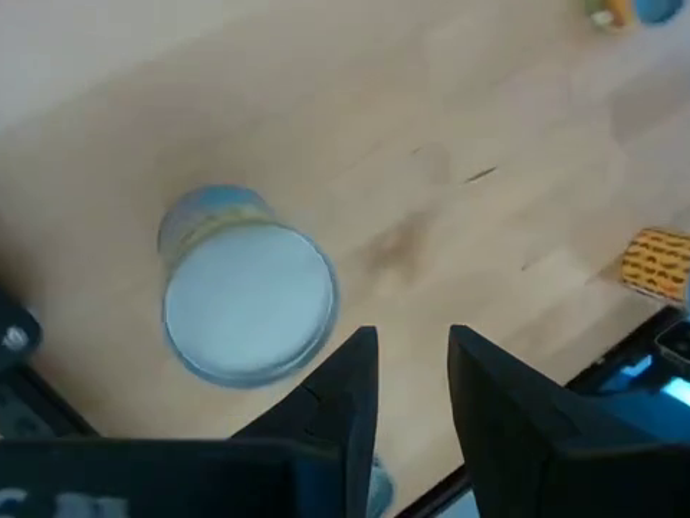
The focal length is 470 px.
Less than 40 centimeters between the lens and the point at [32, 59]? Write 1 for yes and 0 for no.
1
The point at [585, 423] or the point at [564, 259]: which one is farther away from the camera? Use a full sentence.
Of the point at [585, 423] and the point at [564, 259], the one with the larger depth is the point at [564, 259].
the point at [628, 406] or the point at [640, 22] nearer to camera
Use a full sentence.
In the depth comparison of the point at [628, 406] and the point at [640, 22], the closer one is the point at [640, 22].
